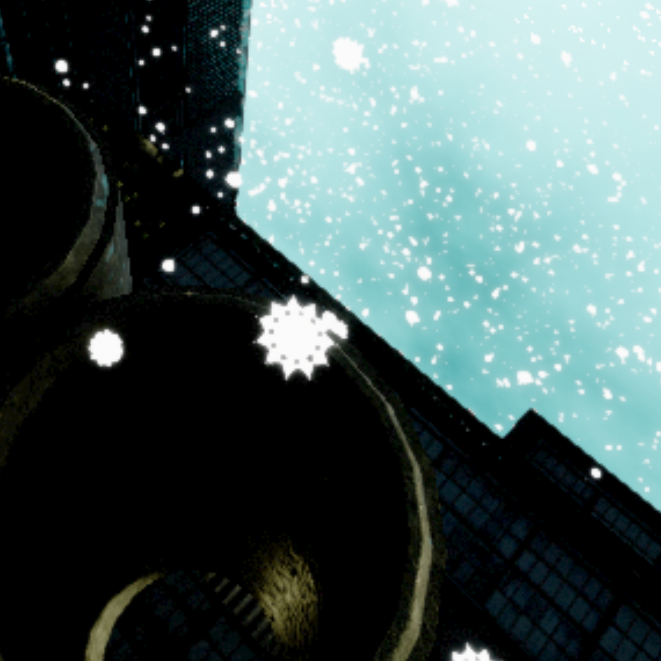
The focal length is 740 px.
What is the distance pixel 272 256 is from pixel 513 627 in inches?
236

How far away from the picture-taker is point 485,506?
438 inches

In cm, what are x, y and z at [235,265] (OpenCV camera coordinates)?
(-162, -111, 1231)

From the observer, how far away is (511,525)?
11.1 meters

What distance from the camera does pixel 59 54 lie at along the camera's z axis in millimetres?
15688

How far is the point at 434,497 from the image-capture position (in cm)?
336

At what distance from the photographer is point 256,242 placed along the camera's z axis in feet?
40.2

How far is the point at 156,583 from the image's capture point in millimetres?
9897

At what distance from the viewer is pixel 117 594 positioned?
728cm

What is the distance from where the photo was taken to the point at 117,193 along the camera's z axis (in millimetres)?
3838

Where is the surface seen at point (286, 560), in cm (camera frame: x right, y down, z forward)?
(-39, 173, 619)

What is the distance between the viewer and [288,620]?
7008mm

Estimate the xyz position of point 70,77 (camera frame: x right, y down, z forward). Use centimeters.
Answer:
(-627, -606, 1651)
